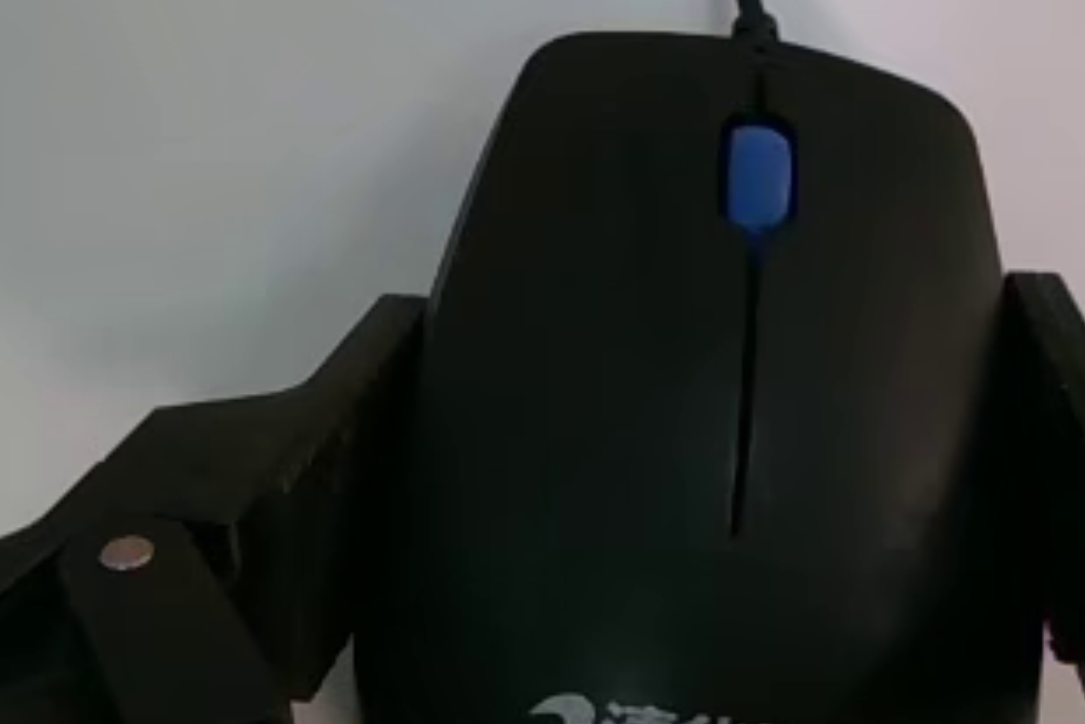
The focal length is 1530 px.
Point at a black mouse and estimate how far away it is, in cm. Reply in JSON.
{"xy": [698, 655], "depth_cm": 12.0}
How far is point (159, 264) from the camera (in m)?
0.187
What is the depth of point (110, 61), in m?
0.199
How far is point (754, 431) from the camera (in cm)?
12.9
